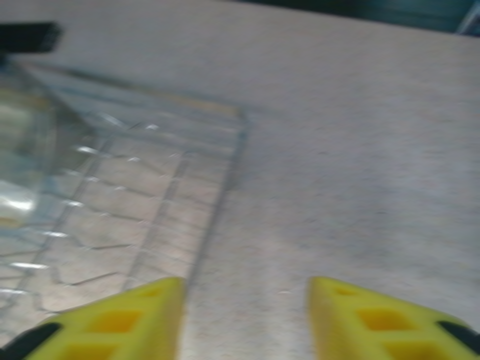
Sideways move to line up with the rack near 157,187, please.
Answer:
It's 0.110 metres left.
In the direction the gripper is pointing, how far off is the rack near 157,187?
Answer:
Close to 0.267 metres.
